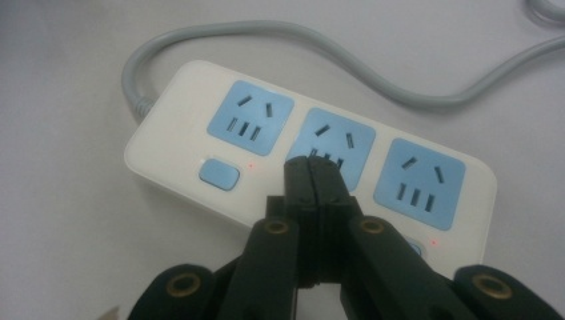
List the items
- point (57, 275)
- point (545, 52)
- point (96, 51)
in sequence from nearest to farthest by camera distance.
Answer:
point (57, 275) → point (545, 52) → point (96, 51)

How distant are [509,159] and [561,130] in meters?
0.04

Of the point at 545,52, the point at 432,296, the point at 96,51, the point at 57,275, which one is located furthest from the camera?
the point at 96,51

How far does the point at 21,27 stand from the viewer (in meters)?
0.21

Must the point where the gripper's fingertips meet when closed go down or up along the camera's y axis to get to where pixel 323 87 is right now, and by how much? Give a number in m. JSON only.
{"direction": "up", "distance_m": 0.052}

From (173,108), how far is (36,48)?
0.14 m

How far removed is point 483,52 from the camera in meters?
0.19

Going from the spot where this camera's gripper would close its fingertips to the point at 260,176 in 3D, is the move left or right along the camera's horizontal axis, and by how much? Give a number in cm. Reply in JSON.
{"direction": "left", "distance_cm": 1.9}

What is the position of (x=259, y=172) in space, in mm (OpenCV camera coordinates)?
(-10, 6, 133)

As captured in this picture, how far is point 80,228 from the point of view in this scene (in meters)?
0.16

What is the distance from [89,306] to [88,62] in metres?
0.15

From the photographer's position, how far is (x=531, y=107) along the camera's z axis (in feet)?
0.56

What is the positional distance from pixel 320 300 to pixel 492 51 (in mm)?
189

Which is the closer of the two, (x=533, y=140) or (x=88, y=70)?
(x=533, y=140)

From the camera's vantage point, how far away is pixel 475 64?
18.4 centimetres

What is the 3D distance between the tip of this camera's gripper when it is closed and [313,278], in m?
0.04

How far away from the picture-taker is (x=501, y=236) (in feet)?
0.48

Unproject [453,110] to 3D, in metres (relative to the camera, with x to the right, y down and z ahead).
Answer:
(0.103, -0.030, 0.173)

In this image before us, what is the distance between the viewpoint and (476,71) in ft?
0.60

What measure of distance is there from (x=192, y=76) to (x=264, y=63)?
55mm

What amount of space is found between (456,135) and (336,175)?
115 mm

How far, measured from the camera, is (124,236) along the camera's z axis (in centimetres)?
15.4

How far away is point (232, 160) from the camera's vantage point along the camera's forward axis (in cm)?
13.5

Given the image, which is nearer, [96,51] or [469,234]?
[469,234]

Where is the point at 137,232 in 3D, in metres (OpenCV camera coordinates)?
(-0.077, 0.039, 0.154)

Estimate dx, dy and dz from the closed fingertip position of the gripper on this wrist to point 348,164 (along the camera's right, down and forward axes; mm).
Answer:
(21, -4, 20)

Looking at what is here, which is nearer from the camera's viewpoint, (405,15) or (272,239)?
(272,239)
